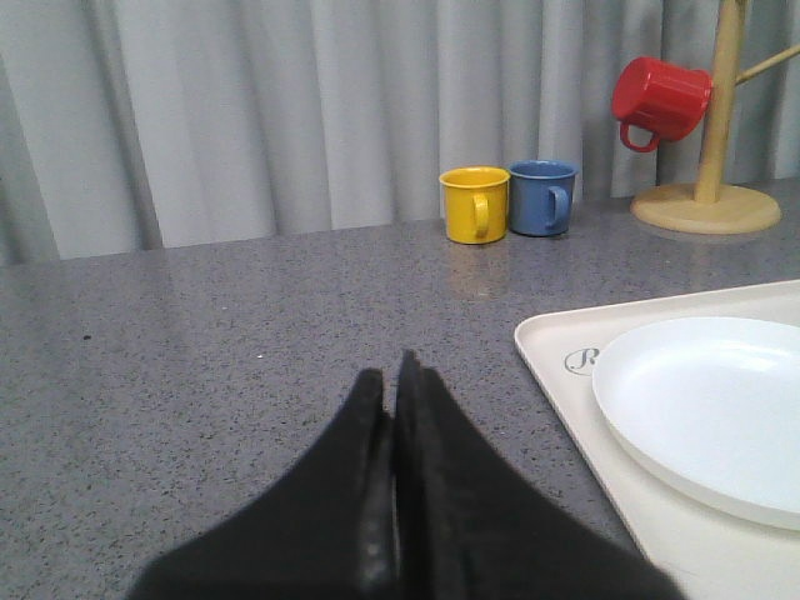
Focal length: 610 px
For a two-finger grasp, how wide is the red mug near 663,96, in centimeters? Approximately 9.2 cm.
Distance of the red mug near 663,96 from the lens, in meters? Roughly 0.613 m from the viewpoint.
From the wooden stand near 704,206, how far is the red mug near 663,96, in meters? Looks like 0.152 m.
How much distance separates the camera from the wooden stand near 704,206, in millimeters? Maybe 693 mm.
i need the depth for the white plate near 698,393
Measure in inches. Approximately 15.6 in.
